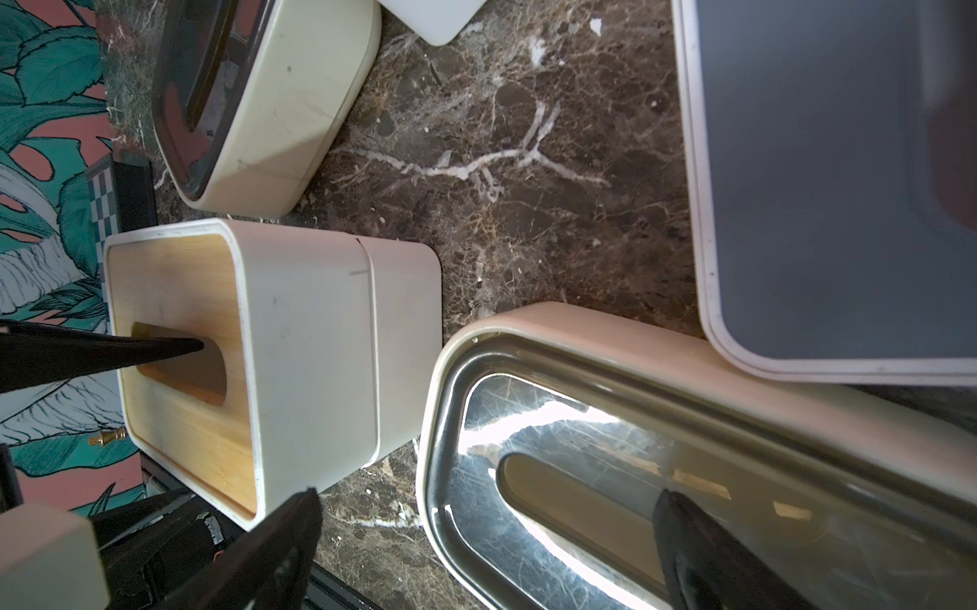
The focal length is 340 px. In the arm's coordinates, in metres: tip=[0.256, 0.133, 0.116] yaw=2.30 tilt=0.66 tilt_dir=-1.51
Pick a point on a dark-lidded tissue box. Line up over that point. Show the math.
Dark-lidded tissue box: pixel (608, 423)
Where the gripper would land: (541, 450)
Offset right in the image ~ 0.024 m
Offset up in the image ~ 0.015 m
Image right, in the arm's axes = (cos(yaw), sin(yaw)) = (cos(2.30), sin(2.30)) = (-0.666, 0.746)
Image up, in the arm's axes = (-sin(yaw), cos(yaw)) = (-0.746, -0.666)
Move = offset right * image right + offset up * image up = 0.024 * (-0.666, 0.746) + 0.015 * (-0.746, -0.666) = (-0.027, 0.008) m
Target = tip + move = (0.256, 0.133) + (-0.027, 0.008) = (0.229, 0.141) m
Distance to move = sqrt((-0.027)**2 + 0.008**2) = 0.028 m
Already lined up (within 0.02 m)? 0.028 >= 0.02, so no
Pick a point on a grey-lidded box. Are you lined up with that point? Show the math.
Grey-lidded box: pixel (845, 185)
Where the gripper would land: (541, 450)
Offset right in the image ~ 0.078 m
Offset up in the image ~ 0.082 m
Image right, in the arm's axes = (cos(yaw), sin(yaw)) = (cos(2.30), sin(2.30)) = (-0.666, 0.746)
Image up, in the arm's axes = (-sin(yaw), cos(yaw)) = (-0.746, -0.666)
Move = offset right * image right + offset up * image up = 0.078 * (-0.666, 0.746) + 0.082 * (-0.746, -0.666) = (-0.113, 0.004) m
Target = tip + move = (0.256, 0.133) + (-0.113, 0.004) = (0.143, 0.137) m
Distance to move = sqrt((-0.113)**2 + 0.004**2) = 0.113 m
Lined up (within 0.02 m)? 0.113 >= 0.02, so no
